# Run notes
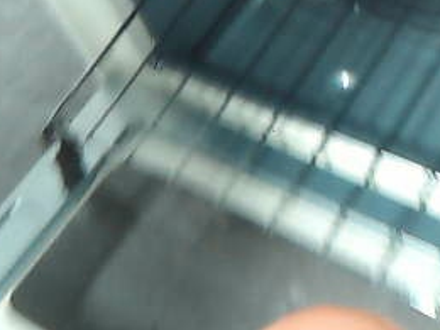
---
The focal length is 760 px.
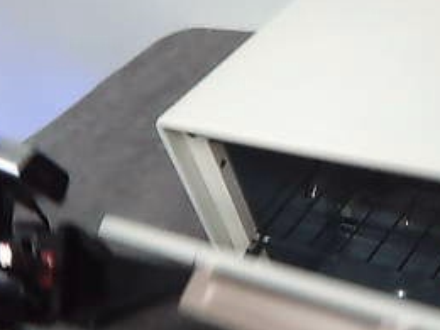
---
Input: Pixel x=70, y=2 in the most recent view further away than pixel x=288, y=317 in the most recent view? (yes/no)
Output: yes
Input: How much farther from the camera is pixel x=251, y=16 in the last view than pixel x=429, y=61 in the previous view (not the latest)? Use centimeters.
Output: 66.1cm
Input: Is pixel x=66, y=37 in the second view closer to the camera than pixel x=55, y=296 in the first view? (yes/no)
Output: no
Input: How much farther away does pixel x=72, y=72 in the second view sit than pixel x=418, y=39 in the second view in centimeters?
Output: 94.6cm
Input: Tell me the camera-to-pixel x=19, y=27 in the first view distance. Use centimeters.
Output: 49.5cm
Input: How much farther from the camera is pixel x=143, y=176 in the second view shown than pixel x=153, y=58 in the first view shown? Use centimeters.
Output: 44.9cm
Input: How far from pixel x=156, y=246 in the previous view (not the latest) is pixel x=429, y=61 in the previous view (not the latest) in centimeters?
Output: 16.2cm
